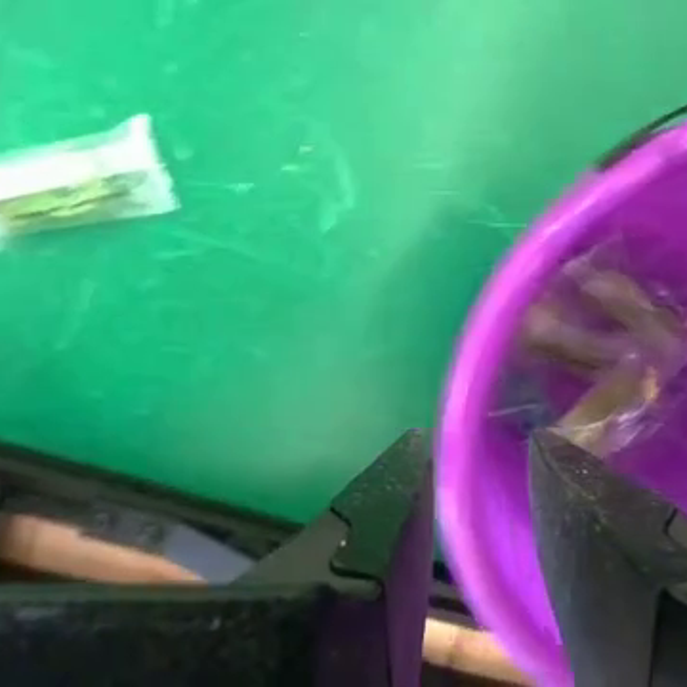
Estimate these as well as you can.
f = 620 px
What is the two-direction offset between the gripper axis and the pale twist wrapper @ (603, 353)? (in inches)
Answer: right by 2.5; down by 1.4
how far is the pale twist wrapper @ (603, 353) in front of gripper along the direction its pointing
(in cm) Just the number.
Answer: 15.0
